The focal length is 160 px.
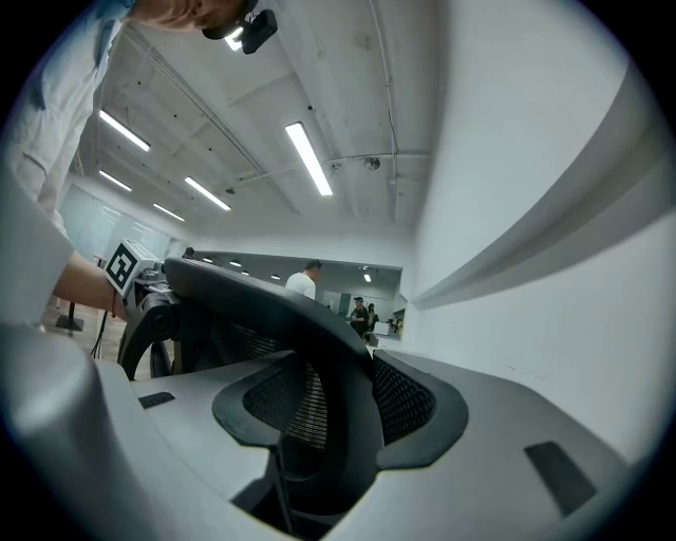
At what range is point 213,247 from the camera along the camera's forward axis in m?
4.898

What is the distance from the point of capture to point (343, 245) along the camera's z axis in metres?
3.453

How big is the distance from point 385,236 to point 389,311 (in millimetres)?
4289

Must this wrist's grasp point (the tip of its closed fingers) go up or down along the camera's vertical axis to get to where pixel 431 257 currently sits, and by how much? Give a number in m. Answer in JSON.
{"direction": "up", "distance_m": 0.210}

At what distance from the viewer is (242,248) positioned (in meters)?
4.382

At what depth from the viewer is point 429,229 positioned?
1.714 meters

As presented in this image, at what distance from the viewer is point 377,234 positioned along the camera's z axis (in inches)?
129.76

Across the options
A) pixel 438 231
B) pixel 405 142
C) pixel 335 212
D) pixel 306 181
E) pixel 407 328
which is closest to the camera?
pixel 438 231

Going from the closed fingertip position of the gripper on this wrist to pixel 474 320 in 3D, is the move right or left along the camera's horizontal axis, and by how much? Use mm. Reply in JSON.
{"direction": "right", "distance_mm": 844}

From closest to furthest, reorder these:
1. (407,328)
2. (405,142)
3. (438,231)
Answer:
(438,231)
(405,142)
(407,328)

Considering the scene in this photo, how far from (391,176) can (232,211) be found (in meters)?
5.228

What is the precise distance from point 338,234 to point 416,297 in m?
2.213

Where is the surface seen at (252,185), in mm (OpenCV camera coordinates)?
(-2124, -2125, 3336)

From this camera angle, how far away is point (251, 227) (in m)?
4.487

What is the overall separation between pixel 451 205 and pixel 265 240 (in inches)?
169.87

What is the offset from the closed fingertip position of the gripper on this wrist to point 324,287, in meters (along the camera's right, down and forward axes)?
(-0.612, 0.612, 6.458)

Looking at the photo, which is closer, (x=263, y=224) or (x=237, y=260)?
(x=263, y=224)

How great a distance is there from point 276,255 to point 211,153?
112.23 inches

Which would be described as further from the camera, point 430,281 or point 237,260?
point 237,260

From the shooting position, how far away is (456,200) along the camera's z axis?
0.901 meters

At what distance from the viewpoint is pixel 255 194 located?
369.9cm

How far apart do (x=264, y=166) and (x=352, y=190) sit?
180.1cm

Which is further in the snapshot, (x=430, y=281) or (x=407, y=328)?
(x=407, y=328)

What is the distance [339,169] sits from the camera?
2.279 m

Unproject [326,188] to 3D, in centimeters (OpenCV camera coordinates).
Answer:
(-19.6, -128.1, 227.1)

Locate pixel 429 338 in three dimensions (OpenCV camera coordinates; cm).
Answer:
(105.6, 78.6, 165.0)

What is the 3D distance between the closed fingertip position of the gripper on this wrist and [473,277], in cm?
119.3
